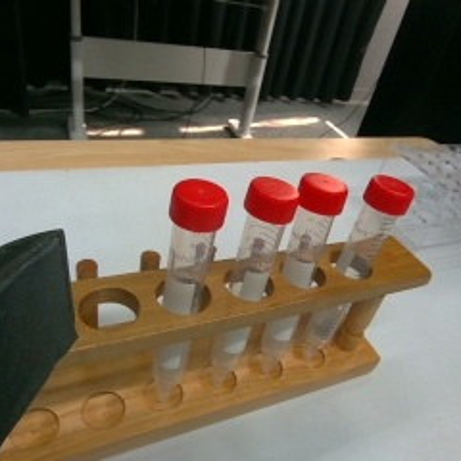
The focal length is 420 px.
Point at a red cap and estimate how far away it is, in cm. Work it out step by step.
Position in the image: (198, 208)
Endpoints: (171, 200), (225, 211)
Span in the image = √((225 − 171)² + (211 − 200)²) = 55 px
Actual span ≈ 2.0 cm
Distance from the camera = focal length × actual span ÷ span in the image = 420 × 2.0 ÷ 55 = 15.3 cm
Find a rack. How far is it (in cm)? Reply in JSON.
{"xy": [97, 415], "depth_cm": 19.8}
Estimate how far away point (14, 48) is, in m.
1.378
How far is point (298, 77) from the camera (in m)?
2.461
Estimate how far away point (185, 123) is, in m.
2.006
